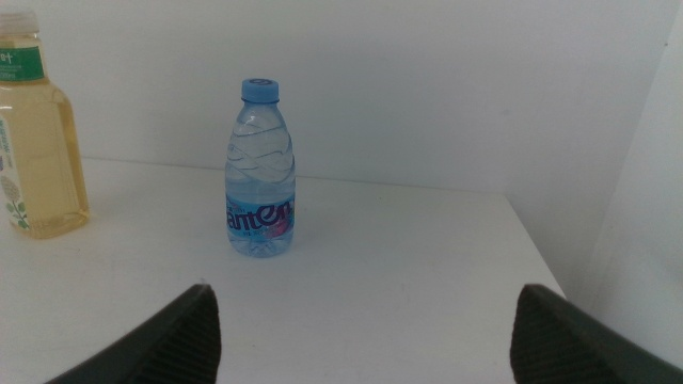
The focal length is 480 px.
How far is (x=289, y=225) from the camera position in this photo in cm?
46.7

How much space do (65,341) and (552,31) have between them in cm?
56.8

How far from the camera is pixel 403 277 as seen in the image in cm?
45.5

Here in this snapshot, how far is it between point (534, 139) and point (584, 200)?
0.384ft

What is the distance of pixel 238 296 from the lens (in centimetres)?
41.0

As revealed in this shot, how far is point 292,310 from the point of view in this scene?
39.8cm

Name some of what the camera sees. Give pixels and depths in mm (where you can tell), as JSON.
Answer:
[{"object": "tea bottle", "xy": [31, 134], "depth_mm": 423}, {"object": "water bottle", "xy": [259, 169]}]

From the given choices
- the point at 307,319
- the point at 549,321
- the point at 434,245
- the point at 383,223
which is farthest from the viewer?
the point at 383,223

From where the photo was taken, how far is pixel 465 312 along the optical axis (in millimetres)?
416

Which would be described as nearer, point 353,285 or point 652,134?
point 353,285

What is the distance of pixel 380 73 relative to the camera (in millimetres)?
584

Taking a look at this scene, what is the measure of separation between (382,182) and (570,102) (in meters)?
0.249

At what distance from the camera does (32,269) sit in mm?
420

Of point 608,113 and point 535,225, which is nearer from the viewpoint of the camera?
point 608,113

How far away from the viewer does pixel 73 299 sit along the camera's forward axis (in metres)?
0.390

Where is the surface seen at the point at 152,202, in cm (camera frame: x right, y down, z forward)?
(-20.8, 0.9, 55.1)

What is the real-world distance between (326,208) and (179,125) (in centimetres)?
22.4

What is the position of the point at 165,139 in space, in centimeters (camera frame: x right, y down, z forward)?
(-22.1, -7.3, 63.6)
